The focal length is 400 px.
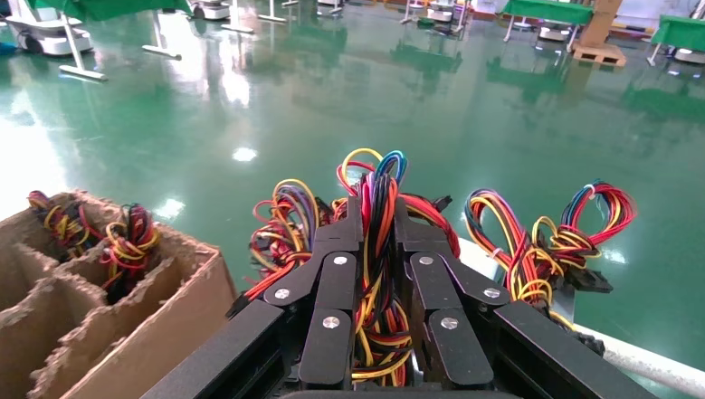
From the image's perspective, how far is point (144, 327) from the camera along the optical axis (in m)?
0.36

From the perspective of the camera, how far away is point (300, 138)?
2.83 meters

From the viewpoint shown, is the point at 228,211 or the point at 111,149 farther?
the point at 111,149

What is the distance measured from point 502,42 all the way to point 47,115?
5606 mm

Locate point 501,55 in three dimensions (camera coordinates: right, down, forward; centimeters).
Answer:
(197.2, -190.4, 523.5)

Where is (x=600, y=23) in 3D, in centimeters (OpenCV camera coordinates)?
(345.3, -244.8, 550.1)

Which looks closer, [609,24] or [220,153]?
[220,153]

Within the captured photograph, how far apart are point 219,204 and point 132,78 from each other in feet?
7.08

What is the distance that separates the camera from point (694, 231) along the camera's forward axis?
7.443 ft

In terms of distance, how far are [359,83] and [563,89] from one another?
222.5 centimetres

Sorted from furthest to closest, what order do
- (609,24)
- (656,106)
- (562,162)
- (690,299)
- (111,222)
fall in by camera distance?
(609,24) > (656,106) > (562,162) > (690,299) > (111,222)

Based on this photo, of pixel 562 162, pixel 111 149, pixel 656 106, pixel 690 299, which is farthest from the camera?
pixel 656 106

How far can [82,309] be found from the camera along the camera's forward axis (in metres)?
0.44

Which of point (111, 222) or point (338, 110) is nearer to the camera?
point (111, 222)

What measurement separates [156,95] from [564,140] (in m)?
3.36

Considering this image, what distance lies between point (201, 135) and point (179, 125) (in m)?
0.24

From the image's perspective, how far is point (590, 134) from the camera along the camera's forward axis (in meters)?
3.35

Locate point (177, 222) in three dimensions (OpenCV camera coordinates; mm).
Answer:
(-868, 113, 1950)

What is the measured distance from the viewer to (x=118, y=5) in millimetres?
3178

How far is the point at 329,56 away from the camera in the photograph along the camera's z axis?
14.993ft

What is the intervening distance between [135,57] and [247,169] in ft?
8.20

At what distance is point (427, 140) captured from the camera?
3.06 m

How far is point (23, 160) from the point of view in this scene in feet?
7.37
